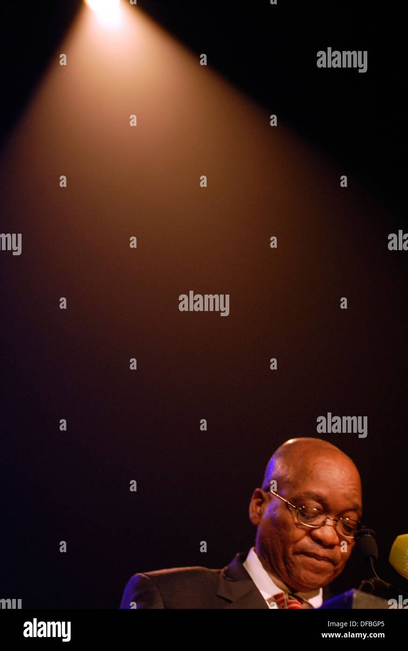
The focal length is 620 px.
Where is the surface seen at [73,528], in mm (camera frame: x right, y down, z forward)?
(-700, 1083, 3312)

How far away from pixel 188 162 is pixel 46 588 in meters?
2.44

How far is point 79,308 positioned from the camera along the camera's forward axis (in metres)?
3.42

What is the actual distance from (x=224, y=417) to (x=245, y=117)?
1686 mm

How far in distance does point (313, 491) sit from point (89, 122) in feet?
7.61

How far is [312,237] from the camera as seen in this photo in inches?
136

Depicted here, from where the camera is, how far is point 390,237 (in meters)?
3.45

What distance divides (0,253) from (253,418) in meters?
1.67

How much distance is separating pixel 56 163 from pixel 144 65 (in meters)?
0.75

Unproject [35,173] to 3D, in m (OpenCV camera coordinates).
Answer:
(-0.95, -0.86, 3.49)

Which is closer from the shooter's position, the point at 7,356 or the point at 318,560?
the point at 318,560

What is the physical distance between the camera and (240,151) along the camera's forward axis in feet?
11.5

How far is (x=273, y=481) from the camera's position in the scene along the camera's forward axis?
3.01 metres

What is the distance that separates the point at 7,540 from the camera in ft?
10.9

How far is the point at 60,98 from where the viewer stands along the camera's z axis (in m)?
3.52

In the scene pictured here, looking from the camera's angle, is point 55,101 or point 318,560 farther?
point 55,101

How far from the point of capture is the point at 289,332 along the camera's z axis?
3410 mm

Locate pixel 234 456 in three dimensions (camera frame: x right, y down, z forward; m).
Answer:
(0.17, 0.71, 3.33)

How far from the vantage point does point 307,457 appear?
296 centimetres
